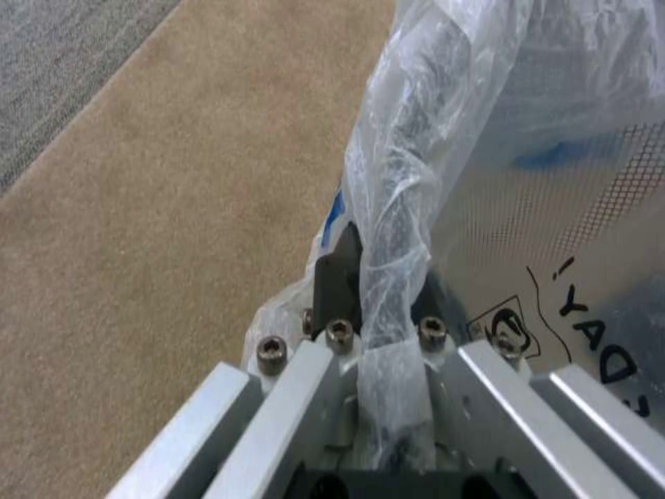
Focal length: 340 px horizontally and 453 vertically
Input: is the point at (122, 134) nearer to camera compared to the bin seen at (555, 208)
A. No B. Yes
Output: A
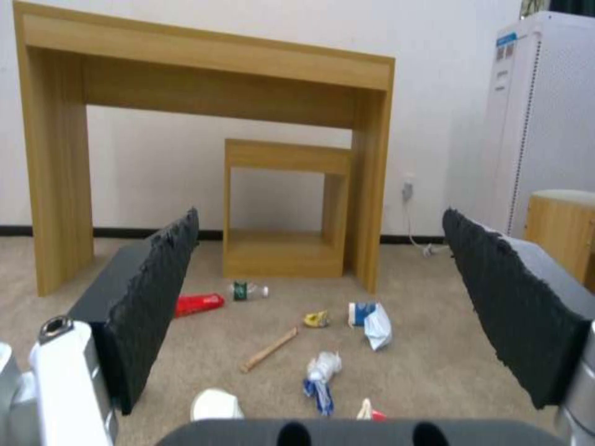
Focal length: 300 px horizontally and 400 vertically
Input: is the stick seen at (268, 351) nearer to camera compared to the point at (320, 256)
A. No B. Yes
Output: B
